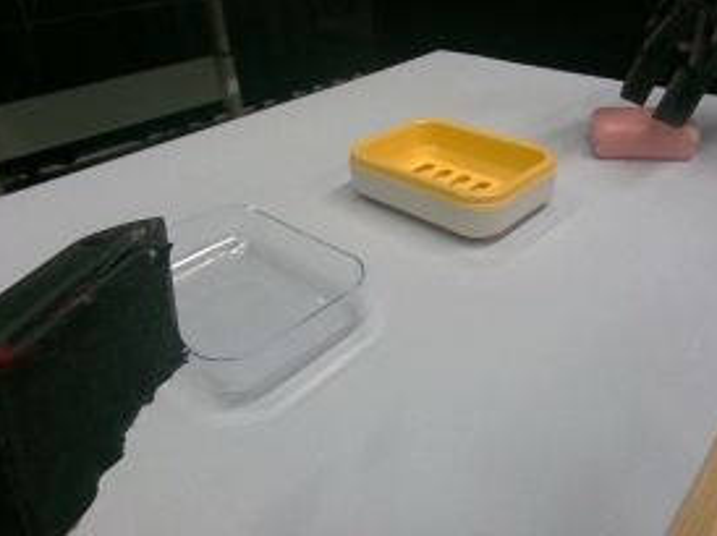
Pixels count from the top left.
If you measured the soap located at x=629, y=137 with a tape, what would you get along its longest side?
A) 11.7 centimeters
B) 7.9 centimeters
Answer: B)
